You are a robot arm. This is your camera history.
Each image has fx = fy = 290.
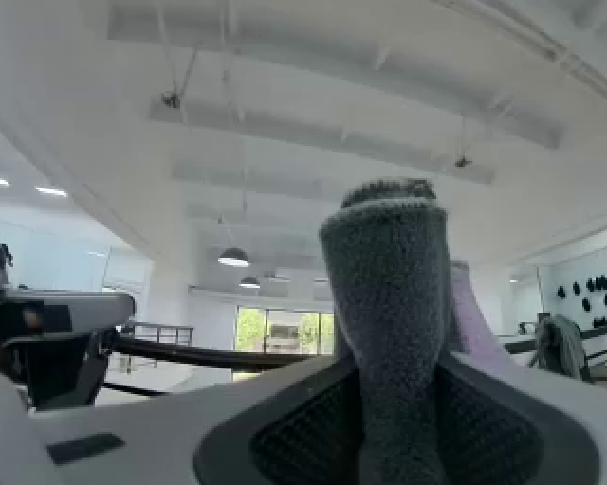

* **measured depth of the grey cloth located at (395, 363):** 0.1m
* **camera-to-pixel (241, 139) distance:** 4.1m
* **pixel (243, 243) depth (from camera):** 6.7m
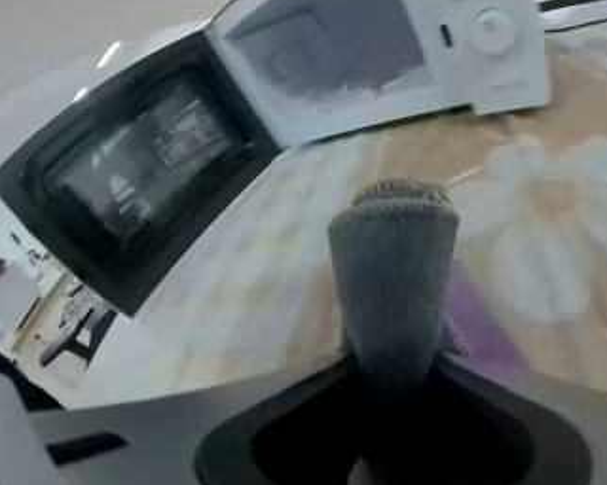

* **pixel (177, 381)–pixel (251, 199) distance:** 0.3m
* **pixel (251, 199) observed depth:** 0.4m
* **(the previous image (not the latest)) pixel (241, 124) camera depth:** 3.8m
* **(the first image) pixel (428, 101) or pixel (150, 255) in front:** pixel (428, 101)
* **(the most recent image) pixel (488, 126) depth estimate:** 0.2m
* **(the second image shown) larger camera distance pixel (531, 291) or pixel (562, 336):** pixel (531, 291)
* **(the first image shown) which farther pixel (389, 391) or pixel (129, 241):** pixel (129, 241)
